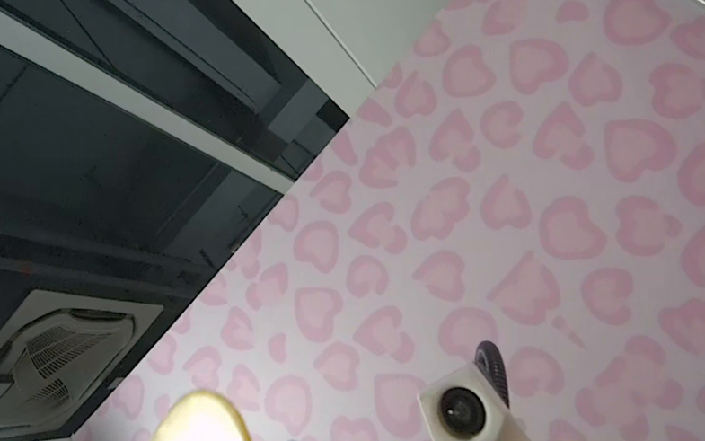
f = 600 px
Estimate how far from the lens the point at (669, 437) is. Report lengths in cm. 71.3
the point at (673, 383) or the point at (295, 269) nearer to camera point at (673, 383)
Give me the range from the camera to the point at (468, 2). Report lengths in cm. 85.7
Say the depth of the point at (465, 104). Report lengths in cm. 83.8
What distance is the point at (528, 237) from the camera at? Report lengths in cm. 78.7
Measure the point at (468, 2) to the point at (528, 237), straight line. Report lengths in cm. 31.7
